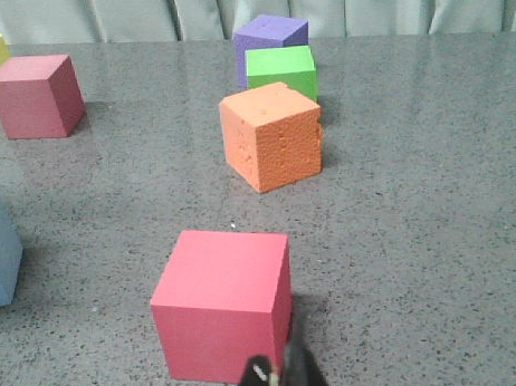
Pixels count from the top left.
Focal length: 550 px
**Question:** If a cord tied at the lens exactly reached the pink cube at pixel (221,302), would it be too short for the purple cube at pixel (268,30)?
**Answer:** yes

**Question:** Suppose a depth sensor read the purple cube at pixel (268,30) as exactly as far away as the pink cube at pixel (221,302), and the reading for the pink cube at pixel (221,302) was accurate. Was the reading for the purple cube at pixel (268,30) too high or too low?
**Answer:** too low

